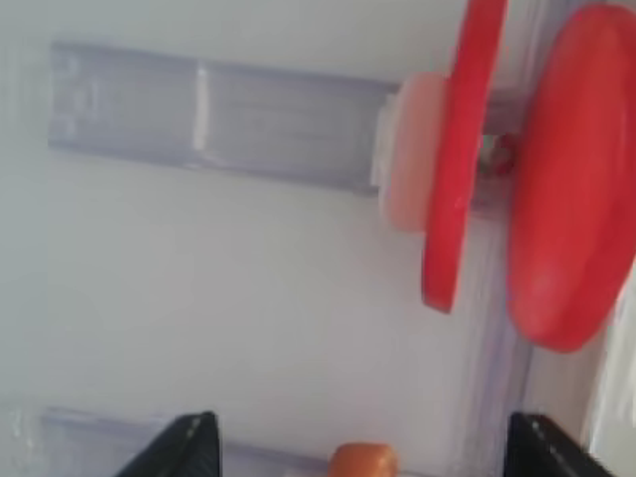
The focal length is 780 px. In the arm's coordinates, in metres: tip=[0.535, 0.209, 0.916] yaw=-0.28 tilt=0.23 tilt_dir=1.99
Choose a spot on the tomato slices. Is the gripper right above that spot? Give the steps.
Tomato slices: at (585, 172)
Spot straight below the gripper: (416, 272)
Gap right in the image ≈ 0.039 m
Gap up in the image ≈ 0.037 m
Image right, in the arm's axes = (cos(yaw), sin(yaw)) = (cos(-0.28), sin(-0.28)) = (0.961, -0.276)
Image up, in the arm's axes = (-sin(yaw), cos(yaw)) = (0.276, 0.961)
Move = gap right × image right + gap up × image up = 0.039 × (0.961, -0.276) + 0.037 × (0.276, 0.961) = (0.048, 0.025) m
Goal = tip + move = (0.535, 0.209) + (0.048, 0.025) = (0.583, 0.234) m
Distance to move = √(0.048² + 0.025²) = 0.054 m
Lined up (within 0.02 m)? 0.054 ≥ 0.02, so no
